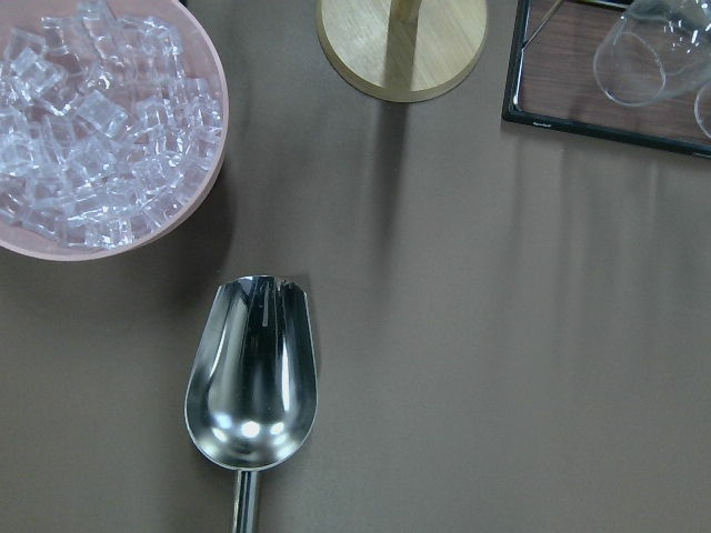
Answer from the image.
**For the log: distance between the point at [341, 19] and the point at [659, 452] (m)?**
Just about 0.457 m.

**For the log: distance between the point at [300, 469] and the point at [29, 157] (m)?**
Just about 0.309 m.

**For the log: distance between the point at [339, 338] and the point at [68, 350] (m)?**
Just about 0.219 m.

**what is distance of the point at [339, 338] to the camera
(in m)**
The depth is 0.428 m.

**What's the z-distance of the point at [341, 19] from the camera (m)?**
It's roughly 0.437 m from the lens.

